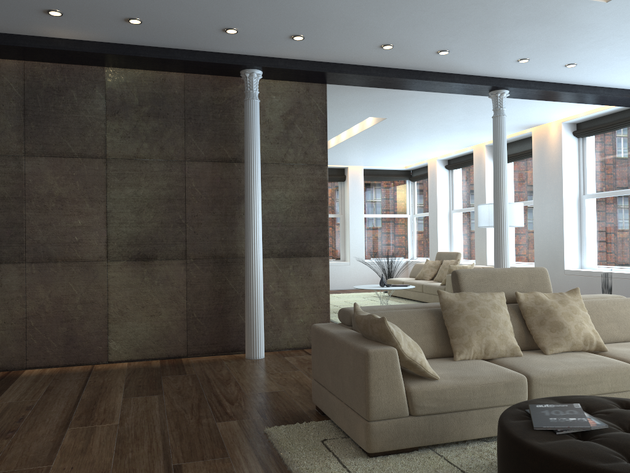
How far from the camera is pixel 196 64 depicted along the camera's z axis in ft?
17.3

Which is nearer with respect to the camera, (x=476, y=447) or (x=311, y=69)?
(x=476, y=447)

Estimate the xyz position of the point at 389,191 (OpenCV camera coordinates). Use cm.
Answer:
(193, -115, 1407)

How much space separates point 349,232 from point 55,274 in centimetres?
882

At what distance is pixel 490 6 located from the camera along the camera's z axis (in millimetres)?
4314

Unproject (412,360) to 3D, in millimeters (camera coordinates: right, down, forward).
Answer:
(528, 671, 2955)

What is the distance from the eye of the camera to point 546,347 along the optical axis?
3.60m

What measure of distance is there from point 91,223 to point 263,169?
1796mm

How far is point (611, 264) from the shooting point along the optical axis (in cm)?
816

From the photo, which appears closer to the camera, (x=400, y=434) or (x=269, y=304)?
(x=400, y=434)

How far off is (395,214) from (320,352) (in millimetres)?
10833

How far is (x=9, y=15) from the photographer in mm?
4347

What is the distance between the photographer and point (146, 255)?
17.9 feet

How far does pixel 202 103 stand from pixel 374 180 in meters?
8.62

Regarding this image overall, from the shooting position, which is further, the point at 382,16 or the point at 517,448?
the point at 382,16

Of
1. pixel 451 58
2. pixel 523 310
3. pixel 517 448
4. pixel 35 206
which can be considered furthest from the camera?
pixel 451 58

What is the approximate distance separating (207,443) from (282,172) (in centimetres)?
331

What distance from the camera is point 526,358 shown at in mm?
3467

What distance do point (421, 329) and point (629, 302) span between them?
1.82m

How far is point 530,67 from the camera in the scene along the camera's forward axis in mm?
5850

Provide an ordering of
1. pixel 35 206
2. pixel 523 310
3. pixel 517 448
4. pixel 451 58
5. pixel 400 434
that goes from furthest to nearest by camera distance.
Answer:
pixel 451 58, pixel 35 206, pixel 523 310, pixel 400 434, pixel 517 448

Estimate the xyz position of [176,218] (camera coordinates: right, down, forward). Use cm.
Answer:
(-141, -18, 554)

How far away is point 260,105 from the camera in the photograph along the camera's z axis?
229 inches
